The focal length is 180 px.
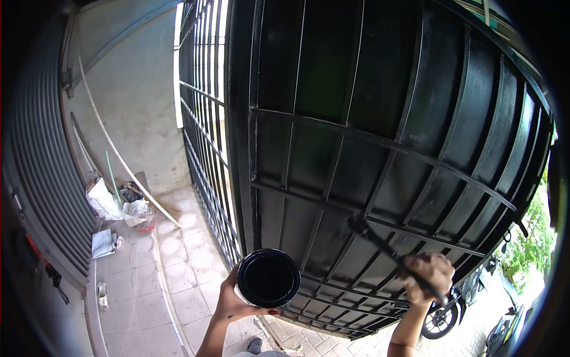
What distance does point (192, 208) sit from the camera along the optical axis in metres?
1.95

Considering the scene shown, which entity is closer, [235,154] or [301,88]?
[301,88]

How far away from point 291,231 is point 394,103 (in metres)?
0.48

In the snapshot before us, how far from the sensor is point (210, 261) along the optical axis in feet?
4.74

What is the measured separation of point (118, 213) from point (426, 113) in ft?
7.80

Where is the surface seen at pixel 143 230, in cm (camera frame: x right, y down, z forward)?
(-134.4, 43.9, 134.0)

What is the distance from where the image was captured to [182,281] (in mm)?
1202

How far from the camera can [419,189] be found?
353 millimetres

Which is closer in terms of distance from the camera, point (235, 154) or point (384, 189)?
point (384, 189)

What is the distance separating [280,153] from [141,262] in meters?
1.54

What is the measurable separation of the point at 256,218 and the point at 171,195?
200.3 cm

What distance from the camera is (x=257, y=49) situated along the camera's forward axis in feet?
1.03

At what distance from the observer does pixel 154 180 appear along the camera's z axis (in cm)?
191.3

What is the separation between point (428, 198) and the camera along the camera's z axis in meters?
0.35

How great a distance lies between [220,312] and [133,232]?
1.73 m

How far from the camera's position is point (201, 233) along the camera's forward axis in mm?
1653

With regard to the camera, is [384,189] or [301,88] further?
[384,189]

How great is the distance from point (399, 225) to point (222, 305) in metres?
0.46

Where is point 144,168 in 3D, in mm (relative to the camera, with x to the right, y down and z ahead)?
(-1692, -207, 1762)

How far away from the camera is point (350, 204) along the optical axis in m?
0.46

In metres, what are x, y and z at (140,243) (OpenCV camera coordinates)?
(-1.321, 0.539, 1.248)
